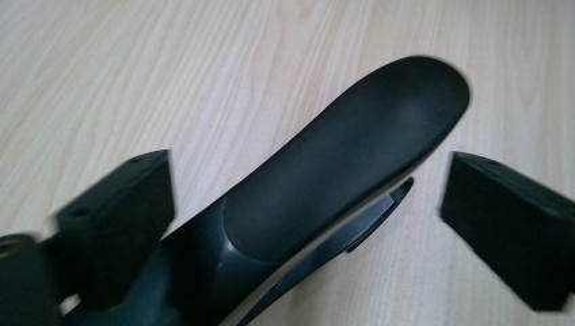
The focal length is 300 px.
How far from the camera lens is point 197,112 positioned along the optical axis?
0.216 metres

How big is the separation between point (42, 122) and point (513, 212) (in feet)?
0.919

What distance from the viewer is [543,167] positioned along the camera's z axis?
0.193m

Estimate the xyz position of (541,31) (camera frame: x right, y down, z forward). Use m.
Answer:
(0.207, -0.107, 0.239)

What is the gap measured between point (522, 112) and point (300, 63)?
166 millimetres

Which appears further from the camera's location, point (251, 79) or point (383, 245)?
point (251, 79)

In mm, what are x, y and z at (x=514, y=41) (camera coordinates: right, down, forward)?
(183, -98, 236)

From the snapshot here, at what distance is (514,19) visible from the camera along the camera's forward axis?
245 millimetres

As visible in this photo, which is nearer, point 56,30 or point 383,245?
point 383,245

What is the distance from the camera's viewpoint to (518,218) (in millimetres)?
68

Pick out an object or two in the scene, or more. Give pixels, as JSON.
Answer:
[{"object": "black stapler", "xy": [339, 163]}]

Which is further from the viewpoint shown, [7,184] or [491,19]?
[491,19]

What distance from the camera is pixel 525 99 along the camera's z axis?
0.214 meters

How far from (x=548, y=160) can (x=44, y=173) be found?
34.2 centimetres

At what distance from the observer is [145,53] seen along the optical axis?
0.787ft

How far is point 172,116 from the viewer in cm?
21.5

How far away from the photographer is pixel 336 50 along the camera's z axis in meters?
0.236

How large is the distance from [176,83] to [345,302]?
19.3 cm
